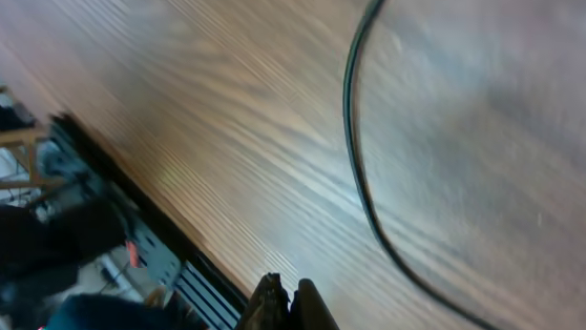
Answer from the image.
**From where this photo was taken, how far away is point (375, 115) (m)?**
It's 0.221m away.

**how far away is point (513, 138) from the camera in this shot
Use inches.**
I'd say 7.2in.

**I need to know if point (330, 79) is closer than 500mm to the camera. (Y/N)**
Y

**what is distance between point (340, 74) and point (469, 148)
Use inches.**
Somewhere around 3.6in.

